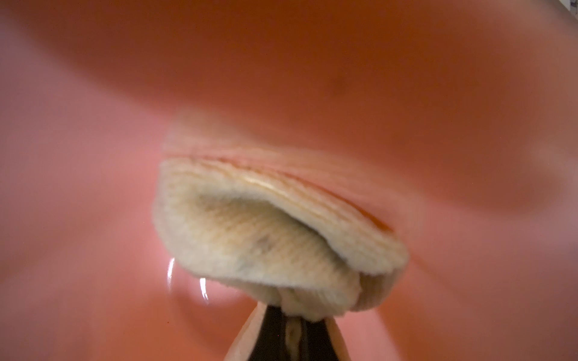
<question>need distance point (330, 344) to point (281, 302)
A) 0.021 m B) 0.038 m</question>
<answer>A) 0.021 m</answer>
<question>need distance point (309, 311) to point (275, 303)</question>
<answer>0.015 m</answer>
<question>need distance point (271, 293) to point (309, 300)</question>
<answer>0.017 m</answer>
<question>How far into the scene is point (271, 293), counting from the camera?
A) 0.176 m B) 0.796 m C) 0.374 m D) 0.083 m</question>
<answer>D) 0.083 m</answer>
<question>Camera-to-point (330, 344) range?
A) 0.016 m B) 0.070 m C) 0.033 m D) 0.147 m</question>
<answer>B) 0.070 m</answer>
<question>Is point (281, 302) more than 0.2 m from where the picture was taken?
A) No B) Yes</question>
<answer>A) No</answer>
